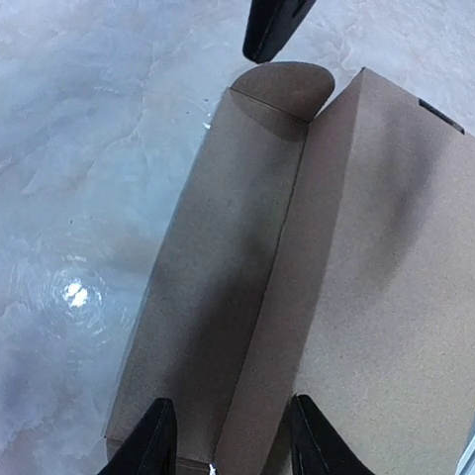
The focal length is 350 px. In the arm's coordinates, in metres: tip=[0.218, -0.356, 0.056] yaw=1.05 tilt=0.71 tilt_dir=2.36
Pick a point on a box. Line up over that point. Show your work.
Box: at (326, 271)
Where the gripper would land: (206, 383)
Offset right in the picture ≈ 0.030 m
Offset up in the picture ≈ 0.040 m
Picture right, in the arm's axes = (cos(yaw), sin(yaw)) = (cos(1.05), sin(1.05)) = (0.498, 0.867)
Picture up, in the arm's axes = (-sin(yaw), cos(yaw)) = (-0.867, 0.498)
Move = offset right × picture right + offset up × picture up = 0.030 × (0.498, 0.867) + 0.040 × (-0.867, 0.498) = (-0.020, 0.046) m
Goal = tip + move = (0.218, -0.356) + (-0.020, 0.046) = (0.198, -0.310) m
Length of the move = √((-0.020)² + 0.046²) = 0.050 m
Already lined up (within 0.02 m)? 0.050 ≥ 0.02, so no
